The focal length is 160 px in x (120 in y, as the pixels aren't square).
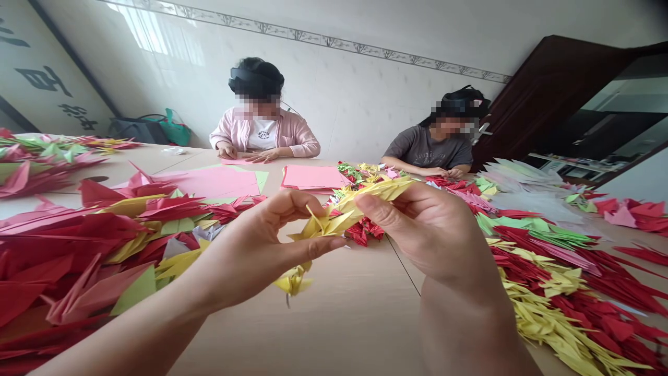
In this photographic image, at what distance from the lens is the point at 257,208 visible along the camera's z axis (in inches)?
4.88

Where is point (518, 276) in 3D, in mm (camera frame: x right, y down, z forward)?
(388, 237, 335)

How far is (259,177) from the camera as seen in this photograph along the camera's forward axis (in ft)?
2.058

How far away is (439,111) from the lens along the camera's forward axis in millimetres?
893

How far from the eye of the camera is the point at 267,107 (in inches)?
29.52

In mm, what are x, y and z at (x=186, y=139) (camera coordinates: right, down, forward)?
(-1485, -675, 1708)

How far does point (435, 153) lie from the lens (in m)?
1.041

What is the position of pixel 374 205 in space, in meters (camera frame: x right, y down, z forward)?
(0.032, 0.015, 0.114)

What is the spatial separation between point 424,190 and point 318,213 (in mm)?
86

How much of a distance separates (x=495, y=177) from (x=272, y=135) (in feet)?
4.059

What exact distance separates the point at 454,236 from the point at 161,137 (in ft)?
7.199

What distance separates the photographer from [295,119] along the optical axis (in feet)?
2.853

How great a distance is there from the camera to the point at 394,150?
100.0cm

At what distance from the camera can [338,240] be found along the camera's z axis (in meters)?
0.130

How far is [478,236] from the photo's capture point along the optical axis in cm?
10.5
